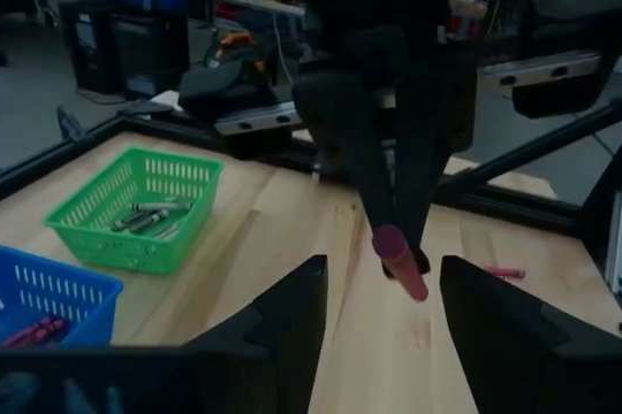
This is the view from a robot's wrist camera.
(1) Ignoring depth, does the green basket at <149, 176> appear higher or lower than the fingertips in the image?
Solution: higher
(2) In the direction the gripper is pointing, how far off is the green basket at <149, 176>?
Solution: 13.2 in
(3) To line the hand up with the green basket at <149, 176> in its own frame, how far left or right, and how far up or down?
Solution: left 10.3 in, then down 2.3 in
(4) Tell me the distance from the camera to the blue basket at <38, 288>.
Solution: 11.4 in
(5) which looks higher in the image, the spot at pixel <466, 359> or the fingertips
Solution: the fingertips
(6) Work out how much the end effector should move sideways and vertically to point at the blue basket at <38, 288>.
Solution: left 10.3 in, then down 4.0 in
